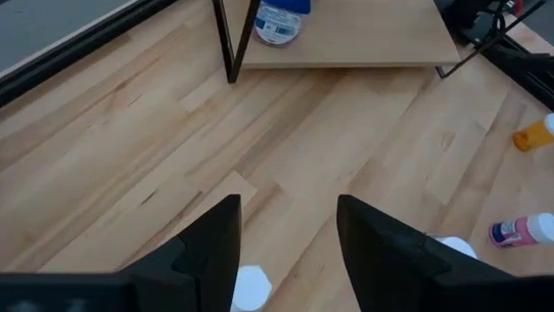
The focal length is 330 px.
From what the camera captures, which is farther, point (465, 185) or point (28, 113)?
point (465, 185)

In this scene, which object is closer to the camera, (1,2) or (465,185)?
(465,185)

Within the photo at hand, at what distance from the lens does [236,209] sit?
94 mm

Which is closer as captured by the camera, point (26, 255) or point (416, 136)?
point (26, 255)

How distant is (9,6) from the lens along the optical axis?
52.04 inches

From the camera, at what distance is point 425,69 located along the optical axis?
0.610m

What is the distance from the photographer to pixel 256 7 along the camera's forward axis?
35.1cm

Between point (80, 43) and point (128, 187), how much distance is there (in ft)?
0.664

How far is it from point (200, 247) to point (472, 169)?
0.586 metres

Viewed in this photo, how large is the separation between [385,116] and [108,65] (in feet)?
1.372

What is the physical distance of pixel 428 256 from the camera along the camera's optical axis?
0.067 meters

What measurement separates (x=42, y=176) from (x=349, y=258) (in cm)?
38.7

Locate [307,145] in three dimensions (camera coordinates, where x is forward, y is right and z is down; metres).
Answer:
(0.476, 0.042, -0.015)

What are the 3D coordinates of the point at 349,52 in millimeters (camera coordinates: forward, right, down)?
(505, 109, -156)

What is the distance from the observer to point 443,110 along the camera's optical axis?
58.1 centimetres

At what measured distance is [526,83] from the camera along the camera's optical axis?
2.170 feet

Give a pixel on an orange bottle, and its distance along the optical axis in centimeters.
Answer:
(541,132), 56.3 centimeters

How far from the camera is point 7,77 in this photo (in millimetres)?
370
